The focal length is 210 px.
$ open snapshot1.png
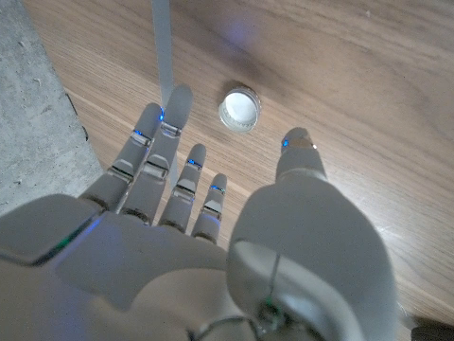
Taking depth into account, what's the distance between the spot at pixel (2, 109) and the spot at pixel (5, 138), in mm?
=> 44 mm.
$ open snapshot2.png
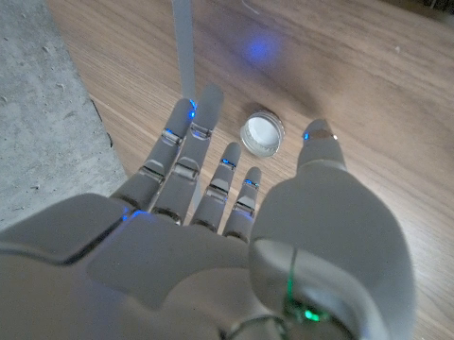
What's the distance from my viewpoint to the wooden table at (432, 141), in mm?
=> 119 mm.
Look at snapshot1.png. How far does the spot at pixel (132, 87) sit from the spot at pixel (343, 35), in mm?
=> 225 mm.
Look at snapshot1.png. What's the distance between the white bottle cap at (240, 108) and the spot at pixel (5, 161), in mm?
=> 379 mm.
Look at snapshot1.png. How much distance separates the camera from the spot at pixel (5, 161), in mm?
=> 301 mm.
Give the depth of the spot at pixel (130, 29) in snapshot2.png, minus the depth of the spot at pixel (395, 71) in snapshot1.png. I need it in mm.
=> 75 mm.
